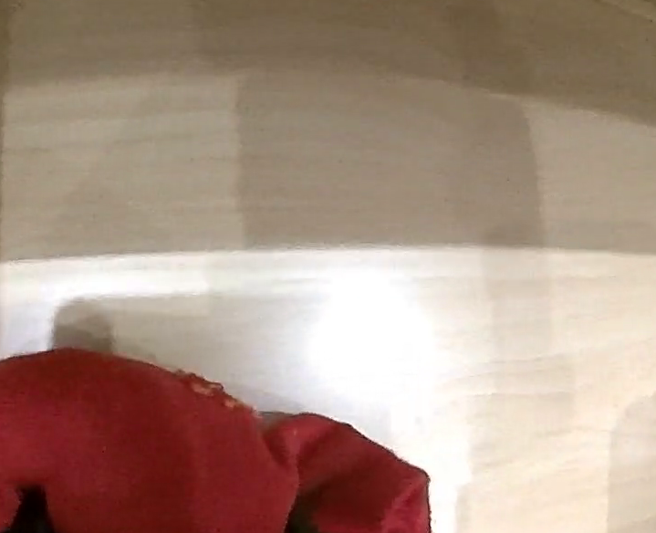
Question: How far into the scene is the spot at pixel (583,67), counting from the camera in m? Just the number.
Answer: 0.204

Question: How far into the scene is the spot at pixel (623,178), counting from the camera in m? Just the number.
Answer: 0.200

Question: How far into the scene is the spot at pixel (313,367), counting from the camera in m? Just the number.
Answer: 0.152

Question: How far into the scene is the spot at pixel (174,24), counting from the camera in m? Just the number.
Answer: 0.158

Question: How far into the scene is the spot at pixel (504,393), counting from the camera in m? Just the number.
Answer: 0.169

Question: How far into the scene is the spot at pixel (567,297), counting from the camera in m? Just the number.
Answer: 0.182

Question: What distance separates the spot at pixel (623,178) from the spot at pixel (583,67) in m? Just the number.
Answer: 0.045

